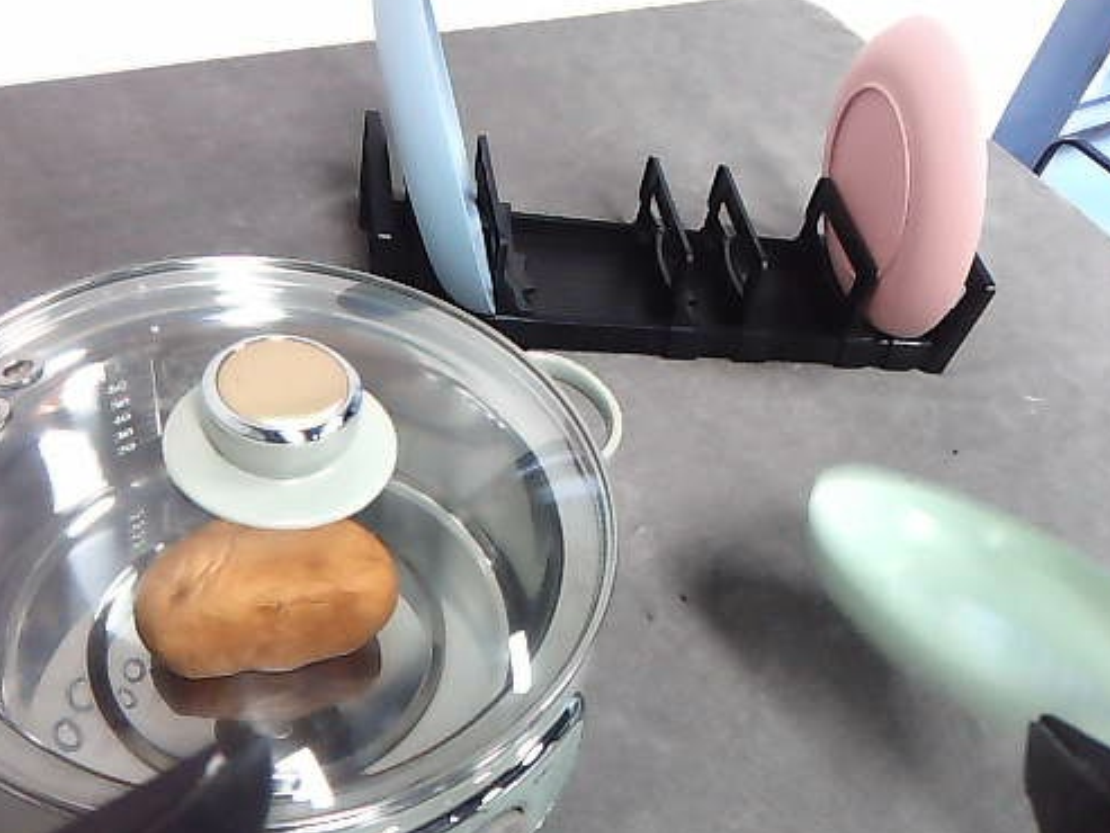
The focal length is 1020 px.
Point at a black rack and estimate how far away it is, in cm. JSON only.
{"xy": [658, 291], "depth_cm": 70.8}
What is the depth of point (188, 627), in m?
0.375
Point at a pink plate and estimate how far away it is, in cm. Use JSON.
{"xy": [906, 167], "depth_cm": 62.1}
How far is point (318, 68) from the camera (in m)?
0.783
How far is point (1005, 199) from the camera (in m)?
0.958
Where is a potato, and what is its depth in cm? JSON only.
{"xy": [266, 597], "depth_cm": 38.1}
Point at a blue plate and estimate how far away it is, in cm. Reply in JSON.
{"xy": [428, 122], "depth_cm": 50.2}
